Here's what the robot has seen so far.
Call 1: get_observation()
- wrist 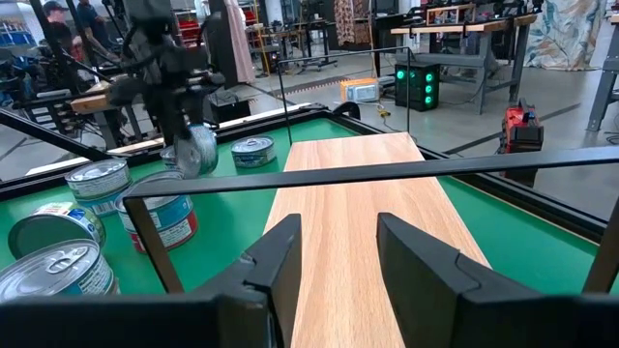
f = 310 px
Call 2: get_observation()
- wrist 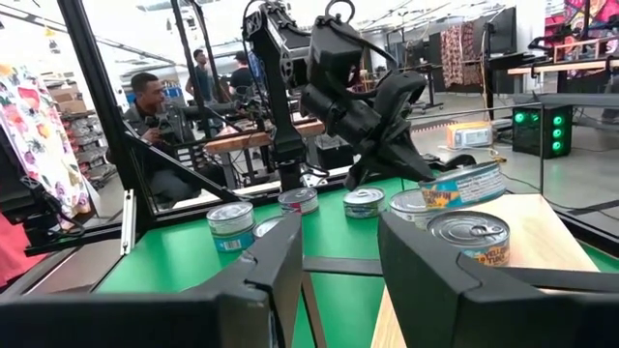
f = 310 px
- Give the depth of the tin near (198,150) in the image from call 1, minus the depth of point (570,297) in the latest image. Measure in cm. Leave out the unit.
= 45.5
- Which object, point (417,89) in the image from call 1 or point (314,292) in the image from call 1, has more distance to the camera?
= point (417,89) in the image from call 1
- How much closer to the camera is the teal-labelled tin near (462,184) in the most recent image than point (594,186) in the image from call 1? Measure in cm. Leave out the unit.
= 157.0
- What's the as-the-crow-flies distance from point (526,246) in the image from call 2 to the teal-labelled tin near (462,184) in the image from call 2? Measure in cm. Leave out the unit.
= 11.5
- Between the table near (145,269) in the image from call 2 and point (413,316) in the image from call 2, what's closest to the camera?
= point (413,316) in the image from call 2
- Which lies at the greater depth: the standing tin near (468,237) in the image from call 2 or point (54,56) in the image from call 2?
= point (54,56) in the image from call 2
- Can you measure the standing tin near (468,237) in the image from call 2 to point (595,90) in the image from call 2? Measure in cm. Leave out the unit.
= 392.2
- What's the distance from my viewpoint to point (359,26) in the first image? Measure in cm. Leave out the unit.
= 487.8
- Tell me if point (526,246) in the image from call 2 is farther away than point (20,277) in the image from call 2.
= nope
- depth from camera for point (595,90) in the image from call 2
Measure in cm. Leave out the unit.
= 307.9
